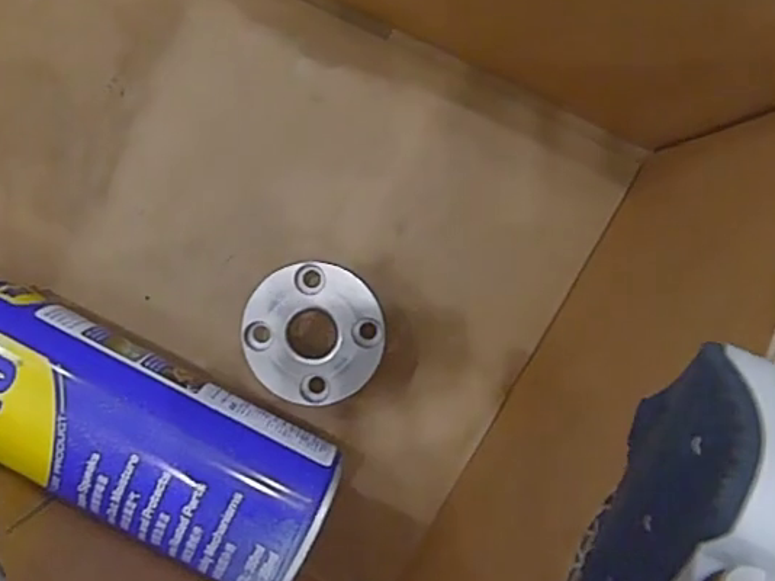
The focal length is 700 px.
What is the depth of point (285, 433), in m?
0.254
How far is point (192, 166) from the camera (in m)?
0.286
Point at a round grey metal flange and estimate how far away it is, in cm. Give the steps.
Pixel: (314, 334)
Edges: (296, 263), (331, 402)
Apparent size = sqrt((331 - 296)^2 + (402 - 263)^2) = 143 px
True size: about 5.4 cm
Depth = focal length * true size / apparent size = 700 * 5.4 / 143 = 26.4 cm
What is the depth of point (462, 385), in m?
0.280
